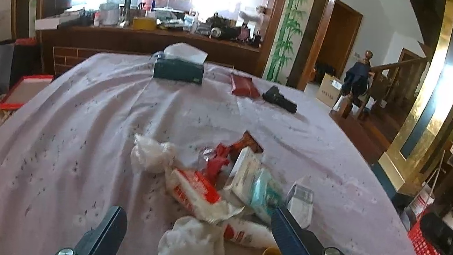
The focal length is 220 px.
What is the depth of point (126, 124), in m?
0.39
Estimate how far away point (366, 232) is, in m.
0.28
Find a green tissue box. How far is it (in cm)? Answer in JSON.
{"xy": [166, 69], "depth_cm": 58.0}
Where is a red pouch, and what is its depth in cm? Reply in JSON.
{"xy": [242, 86], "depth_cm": 63.6}
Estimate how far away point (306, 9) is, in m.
0.84
